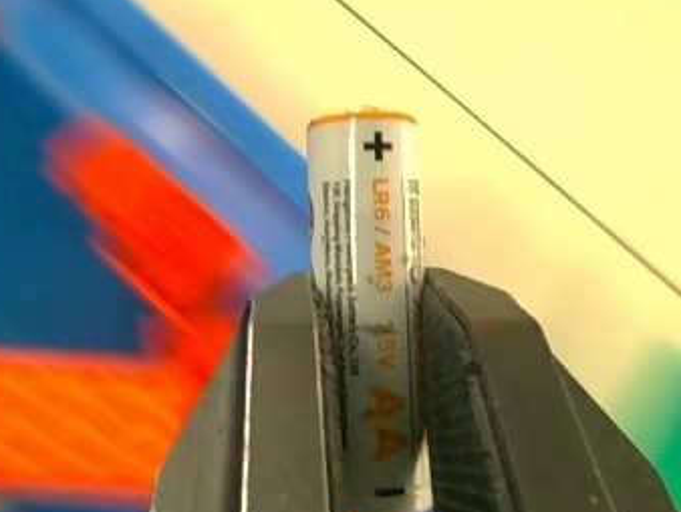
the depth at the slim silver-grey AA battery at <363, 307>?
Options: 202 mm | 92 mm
92 mm
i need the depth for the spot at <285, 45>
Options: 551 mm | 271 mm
271 mm
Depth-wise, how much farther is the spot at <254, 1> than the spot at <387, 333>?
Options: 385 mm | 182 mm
182 mm
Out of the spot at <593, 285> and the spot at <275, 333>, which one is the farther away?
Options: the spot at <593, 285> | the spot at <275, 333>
the spot at <593, 285>
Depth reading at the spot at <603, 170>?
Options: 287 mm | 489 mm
287 mm
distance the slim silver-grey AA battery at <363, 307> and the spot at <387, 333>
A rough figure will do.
4 mm
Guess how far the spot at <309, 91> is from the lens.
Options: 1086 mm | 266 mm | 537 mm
266 mm
